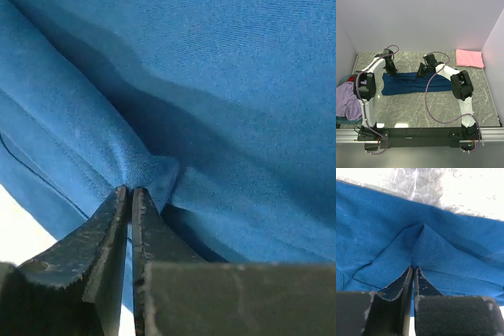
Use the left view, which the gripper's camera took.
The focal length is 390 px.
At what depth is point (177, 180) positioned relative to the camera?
0.185 metres

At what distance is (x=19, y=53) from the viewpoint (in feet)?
0.623

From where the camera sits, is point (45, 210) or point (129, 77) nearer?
point (129, 77)

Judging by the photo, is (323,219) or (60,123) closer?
(323,219)

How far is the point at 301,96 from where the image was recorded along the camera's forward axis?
13.5 cm

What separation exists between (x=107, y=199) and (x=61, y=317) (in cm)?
8.0

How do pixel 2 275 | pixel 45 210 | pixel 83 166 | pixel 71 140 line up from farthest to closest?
1. pixel 45 210
2. pixel 83 166
3. pixel 71 140
4. pixel 2 275

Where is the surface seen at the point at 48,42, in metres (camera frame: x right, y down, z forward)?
(-0.064, -0.067, 0.199)

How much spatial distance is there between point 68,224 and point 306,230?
0.163 metres

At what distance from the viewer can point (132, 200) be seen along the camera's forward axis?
0.129 meters

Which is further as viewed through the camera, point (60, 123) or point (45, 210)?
point (45, 210)

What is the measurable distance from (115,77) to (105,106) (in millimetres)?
19

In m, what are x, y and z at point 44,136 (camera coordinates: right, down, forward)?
(-0.073, -0.019, 0.221)

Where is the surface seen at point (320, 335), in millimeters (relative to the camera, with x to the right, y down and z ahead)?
(12, 13, 31)

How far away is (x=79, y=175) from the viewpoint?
21.1cm

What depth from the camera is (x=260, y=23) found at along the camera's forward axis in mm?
132

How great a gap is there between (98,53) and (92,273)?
0.466ft

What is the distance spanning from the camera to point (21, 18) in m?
0.203

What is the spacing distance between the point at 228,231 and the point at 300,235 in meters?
0.038

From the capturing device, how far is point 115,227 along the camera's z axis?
103mm

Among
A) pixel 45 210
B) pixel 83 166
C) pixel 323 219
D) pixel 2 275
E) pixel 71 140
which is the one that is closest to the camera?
pixel 2 275

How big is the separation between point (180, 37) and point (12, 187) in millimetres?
209

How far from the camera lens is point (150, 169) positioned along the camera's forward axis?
0.551 ft
